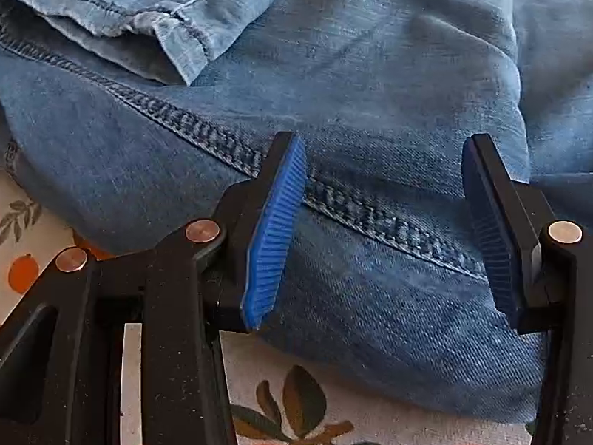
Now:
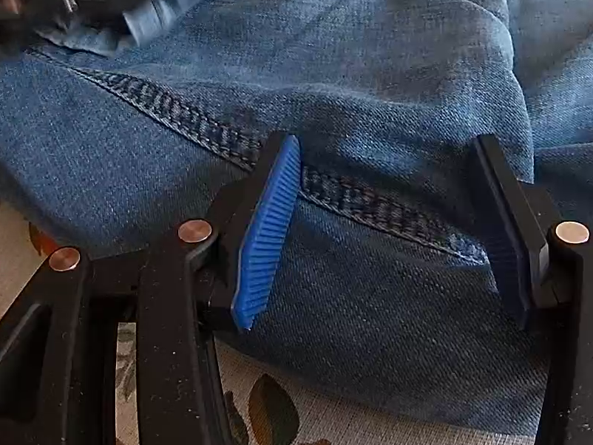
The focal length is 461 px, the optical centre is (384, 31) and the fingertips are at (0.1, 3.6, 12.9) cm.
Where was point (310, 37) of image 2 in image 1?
[336, 65]
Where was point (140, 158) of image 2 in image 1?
[178, 178]
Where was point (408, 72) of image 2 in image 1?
[424, 99]
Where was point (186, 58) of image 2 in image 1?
[218, 74]
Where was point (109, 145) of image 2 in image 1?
[150, 167]
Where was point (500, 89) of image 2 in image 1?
[506, 119]
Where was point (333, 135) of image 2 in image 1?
[356, 158]
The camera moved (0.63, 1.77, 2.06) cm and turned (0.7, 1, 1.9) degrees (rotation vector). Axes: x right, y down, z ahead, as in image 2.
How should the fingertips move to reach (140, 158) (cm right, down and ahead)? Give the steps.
Same point in image 1: (178, 178)
Lens distortion: too large to triangulate
Depth ~ 12.6 cm
Right of the camera ~ -7.7 cm
Down from the camera ~ 4.0 cm
From the fingertips = (right, down, depth) - fingertips = (-7.7, 4.0, 12.6) - (0.1, 3.6, 12.9) = (-7.8, 0.4, -0.3) cm
Is that point where the fingertips would close? no
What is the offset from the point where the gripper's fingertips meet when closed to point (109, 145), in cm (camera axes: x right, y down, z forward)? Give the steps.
Same point in image 1: (150, 167)
Lens distortion: too large to triangulate
Depth ~ 12.8 cm
Right of the camera ~ -9.0 cm
Down from the camera ~ 3.7 cm
From the fingertips = (right, down, depth) - fingertips = (-9.0, 3.7, 12.8) - (0.1, 3.6, 12.9) = (-9.1, 0.1, -0.1) cm
Is that point where the fingertips would close? no
